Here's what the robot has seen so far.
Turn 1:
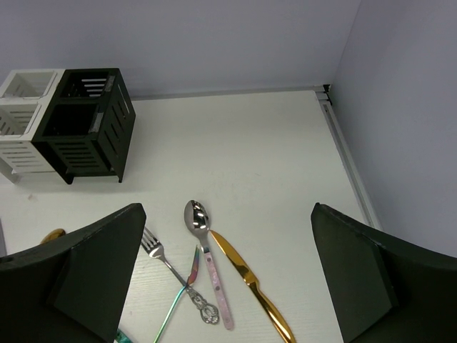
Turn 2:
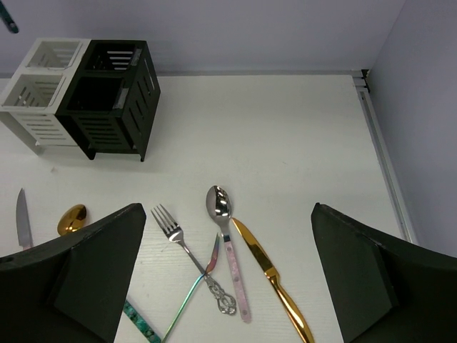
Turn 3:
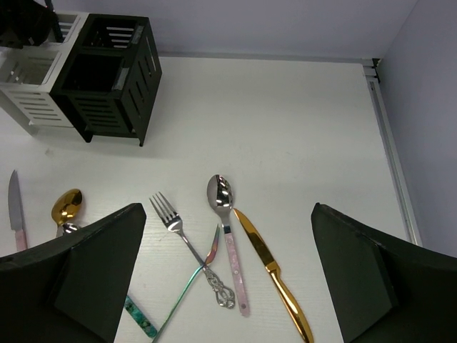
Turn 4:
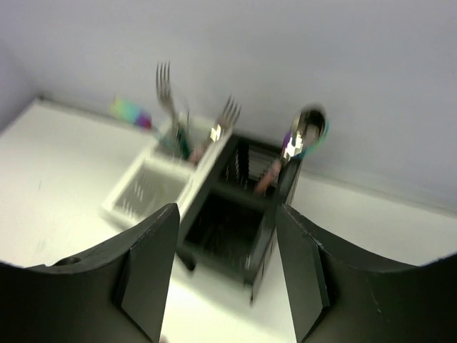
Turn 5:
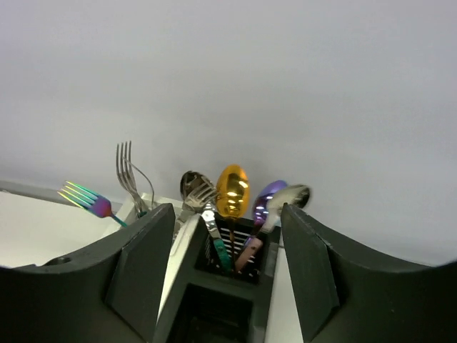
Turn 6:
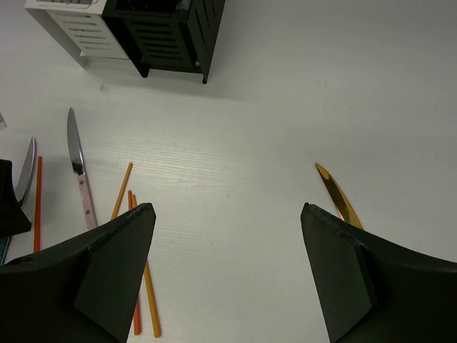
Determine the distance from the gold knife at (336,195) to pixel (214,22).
0.313 metres

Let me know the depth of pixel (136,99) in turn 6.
0.445 metres

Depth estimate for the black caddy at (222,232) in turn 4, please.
0.435 metres

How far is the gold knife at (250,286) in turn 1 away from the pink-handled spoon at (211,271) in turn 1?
0.065 metres

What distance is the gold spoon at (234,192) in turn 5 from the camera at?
0.343 metres

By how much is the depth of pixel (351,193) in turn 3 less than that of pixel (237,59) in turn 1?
0.178 metres

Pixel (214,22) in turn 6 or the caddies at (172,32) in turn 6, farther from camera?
pixel (214,22) in turn 6

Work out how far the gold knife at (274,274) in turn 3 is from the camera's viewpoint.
0.410 metres

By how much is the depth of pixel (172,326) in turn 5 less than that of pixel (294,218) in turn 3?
0.178 metres

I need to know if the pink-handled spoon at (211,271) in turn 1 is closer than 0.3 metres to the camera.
no

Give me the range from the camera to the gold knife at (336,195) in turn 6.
0.371 metres

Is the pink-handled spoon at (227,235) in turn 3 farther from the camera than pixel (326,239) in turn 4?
yes

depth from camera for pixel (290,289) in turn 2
0.415 metres

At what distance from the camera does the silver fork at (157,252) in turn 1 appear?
0.468 metres

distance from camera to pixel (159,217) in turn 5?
0.123 metres

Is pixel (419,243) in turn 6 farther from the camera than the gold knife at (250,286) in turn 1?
no

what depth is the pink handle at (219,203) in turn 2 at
0.462 metres

